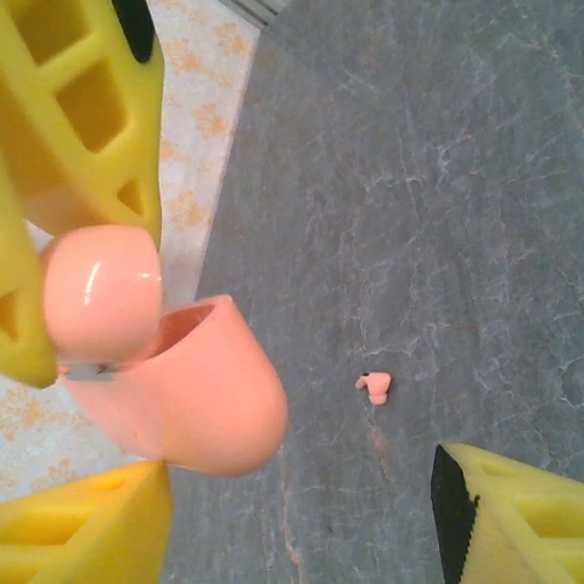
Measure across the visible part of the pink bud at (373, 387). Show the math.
True span ~ 2.1 cm
Opposite edges: (373, 372), (373, 404)
Apparent span = 404 - 372 = 32 px
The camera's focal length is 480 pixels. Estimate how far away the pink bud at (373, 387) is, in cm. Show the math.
Depth = focal length * true span / apparent span = 480 * 2.1 / 32 = 31.5 cm
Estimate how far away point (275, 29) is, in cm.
68.2
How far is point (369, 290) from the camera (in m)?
0.371
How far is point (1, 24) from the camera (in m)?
0.055
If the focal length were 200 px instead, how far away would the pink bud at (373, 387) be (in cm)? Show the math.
Depth = focal length * true span / apparent span = 200 * 2.1 / 32 = 13.1 cm
